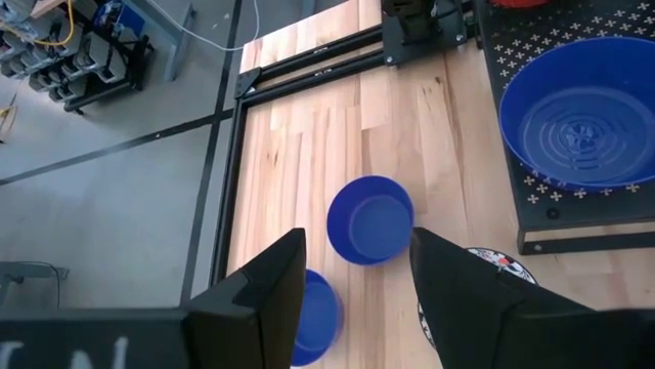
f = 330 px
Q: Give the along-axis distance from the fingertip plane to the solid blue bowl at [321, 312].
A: 277 mm.
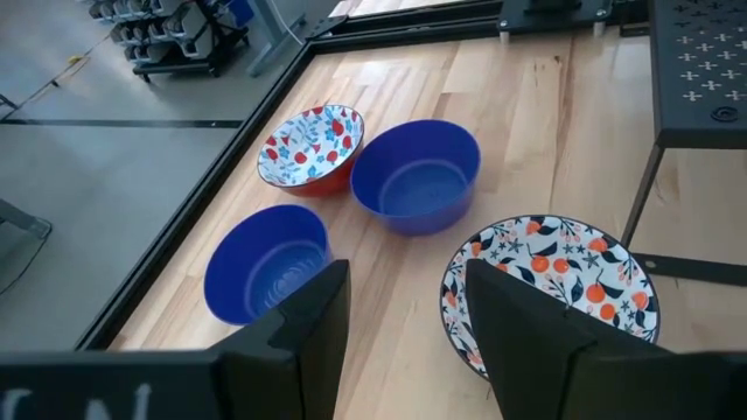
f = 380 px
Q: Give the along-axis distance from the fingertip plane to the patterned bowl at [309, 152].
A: 345 mm.
